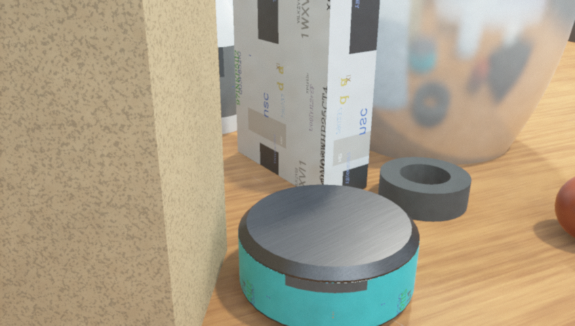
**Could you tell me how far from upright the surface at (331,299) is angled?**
Roughly 0°

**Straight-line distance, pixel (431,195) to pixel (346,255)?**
Roughly 4.3 inches

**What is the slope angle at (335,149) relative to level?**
Roughly 90°

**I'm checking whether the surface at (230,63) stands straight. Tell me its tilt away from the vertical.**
Roughly 0°

